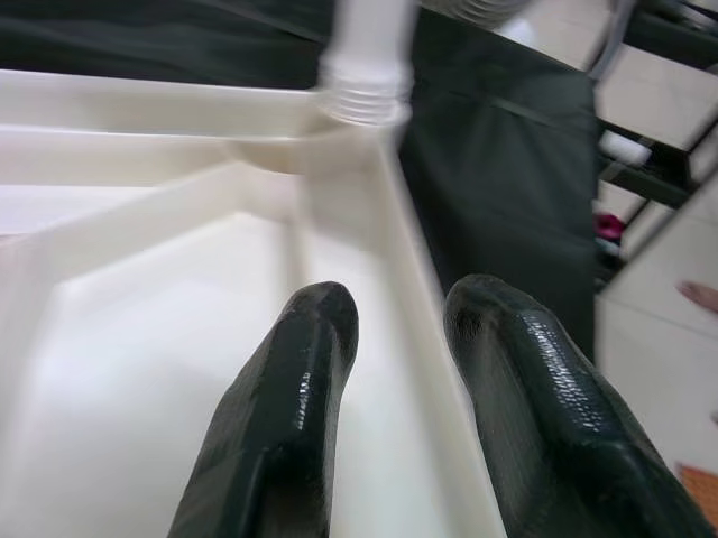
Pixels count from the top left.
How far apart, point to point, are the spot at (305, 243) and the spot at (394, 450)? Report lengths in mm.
82 millimetres.
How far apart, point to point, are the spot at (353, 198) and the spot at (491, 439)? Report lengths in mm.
134 millimetres.
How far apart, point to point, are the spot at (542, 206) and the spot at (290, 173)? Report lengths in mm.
141 millimetres.
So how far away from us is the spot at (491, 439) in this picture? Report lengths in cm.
7.4 centimetres.
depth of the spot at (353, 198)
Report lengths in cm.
19.3 centimetres.
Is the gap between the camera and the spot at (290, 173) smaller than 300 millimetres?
Yes.
